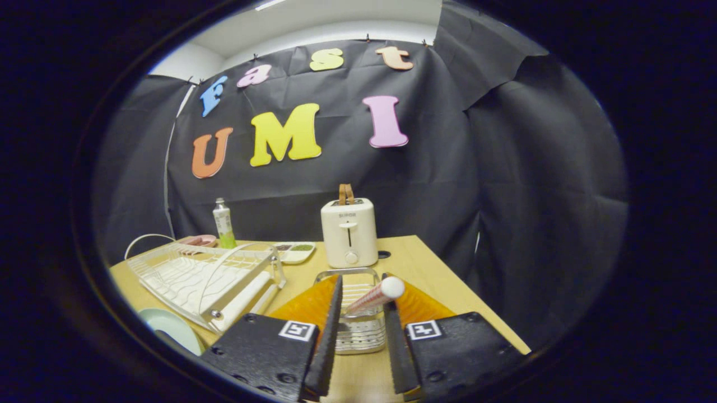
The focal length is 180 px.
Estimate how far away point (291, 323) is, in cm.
6.2
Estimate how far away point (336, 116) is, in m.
0.703
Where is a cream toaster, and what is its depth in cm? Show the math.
Pixel: (347, 219)
Edge pixels: (323, 236), (375, 230)
Size in pixels = √((375 - 323)² + (236 - 230)²) = 52 px
Actual size ≈ 11.5 cm
Distance from the camera = focal length × actual size / size in pixels = 180 × 11.5 / 52 = 39.8 cm
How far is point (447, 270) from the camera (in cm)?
32.8
